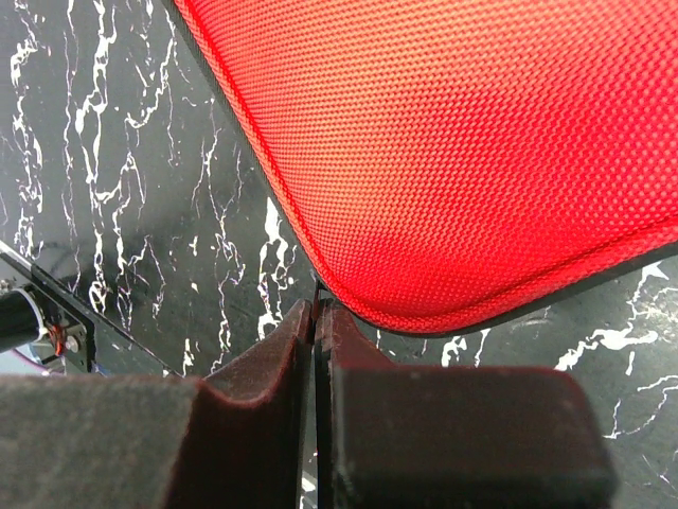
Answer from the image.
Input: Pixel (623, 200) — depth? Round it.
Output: 9cm
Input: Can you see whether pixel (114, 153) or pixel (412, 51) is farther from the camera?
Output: pixel (114, 153)
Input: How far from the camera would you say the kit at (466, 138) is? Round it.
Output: 10cm
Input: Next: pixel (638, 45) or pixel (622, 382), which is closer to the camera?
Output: pixel (638, 45)
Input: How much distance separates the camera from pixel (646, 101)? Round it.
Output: 8cm
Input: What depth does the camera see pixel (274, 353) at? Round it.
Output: 9cm
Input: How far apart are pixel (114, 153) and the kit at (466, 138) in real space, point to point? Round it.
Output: 33cm
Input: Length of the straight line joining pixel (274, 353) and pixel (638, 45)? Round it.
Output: 10cm
